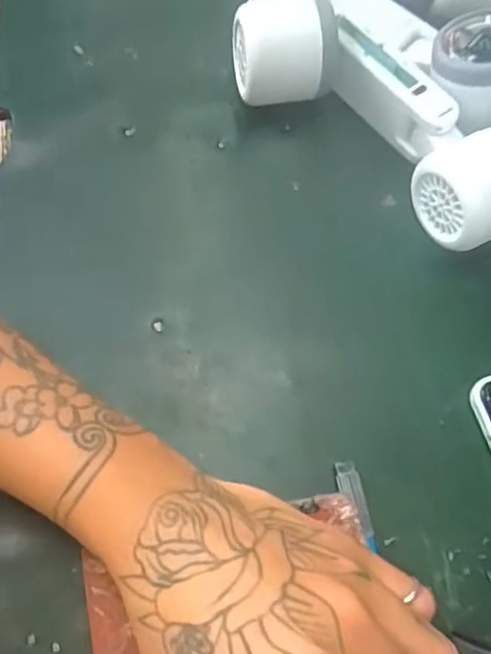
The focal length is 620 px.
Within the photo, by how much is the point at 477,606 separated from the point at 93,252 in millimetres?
283

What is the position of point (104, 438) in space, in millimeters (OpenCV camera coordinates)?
(-60, 47, 259)

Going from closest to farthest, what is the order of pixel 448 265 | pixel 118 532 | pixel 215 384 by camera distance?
pixel 118 532 → pixel 215 384 → pixel 448 265

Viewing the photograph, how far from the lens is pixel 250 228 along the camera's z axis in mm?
388

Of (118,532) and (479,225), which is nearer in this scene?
(118,532)

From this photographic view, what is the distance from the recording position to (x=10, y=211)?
1.181 feet

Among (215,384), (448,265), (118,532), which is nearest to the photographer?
(118,532)

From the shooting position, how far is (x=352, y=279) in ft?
1.261

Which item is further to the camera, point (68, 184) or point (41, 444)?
point (68, 184)

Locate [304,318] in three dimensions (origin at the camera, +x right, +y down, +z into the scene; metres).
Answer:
(0.035, -0.005, 0.376)

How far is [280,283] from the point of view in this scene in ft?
1.252

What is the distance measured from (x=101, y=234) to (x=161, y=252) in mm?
38

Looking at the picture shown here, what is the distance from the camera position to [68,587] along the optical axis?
30.5 centimetres

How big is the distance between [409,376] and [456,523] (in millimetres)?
82

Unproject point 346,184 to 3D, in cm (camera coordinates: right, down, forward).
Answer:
(6.3, -9.0, 39.9)

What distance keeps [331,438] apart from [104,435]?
140mm

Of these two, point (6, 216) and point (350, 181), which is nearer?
point (6, 216)

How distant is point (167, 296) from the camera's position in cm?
36.5

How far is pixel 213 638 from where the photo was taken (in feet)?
0.709

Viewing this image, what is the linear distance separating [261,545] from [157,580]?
4.1 centimetres

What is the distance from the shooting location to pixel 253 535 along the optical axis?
24.0 centimetres

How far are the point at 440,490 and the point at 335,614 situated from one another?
147mm

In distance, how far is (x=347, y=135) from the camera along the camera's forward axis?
404mm
